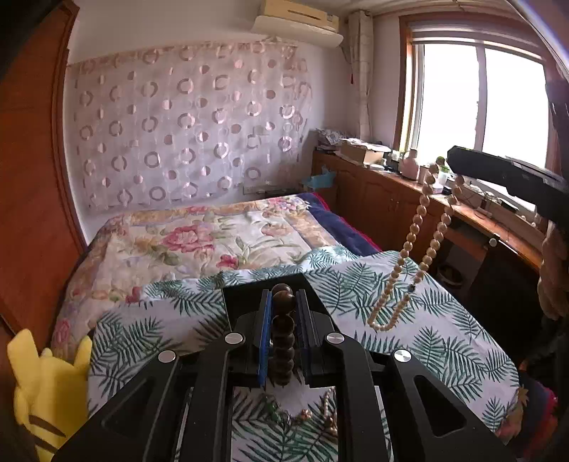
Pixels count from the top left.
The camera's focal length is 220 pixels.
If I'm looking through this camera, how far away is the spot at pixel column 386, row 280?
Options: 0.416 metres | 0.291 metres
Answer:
0.416 metres
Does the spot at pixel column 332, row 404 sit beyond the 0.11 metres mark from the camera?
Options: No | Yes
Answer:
Yes
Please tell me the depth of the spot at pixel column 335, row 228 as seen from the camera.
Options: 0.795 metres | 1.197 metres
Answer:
1.197 metres
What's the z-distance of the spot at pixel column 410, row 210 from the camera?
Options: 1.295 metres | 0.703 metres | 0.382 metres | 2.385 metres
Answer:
1.295 metres
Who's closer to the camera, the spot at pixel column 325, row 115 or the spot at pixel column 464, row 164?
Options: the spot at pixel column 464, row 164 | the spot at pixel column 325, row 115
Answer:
the spot at pixel column 464, row 164
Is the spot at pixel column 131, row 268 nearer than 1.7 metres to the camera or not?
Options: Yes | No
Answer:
Yes
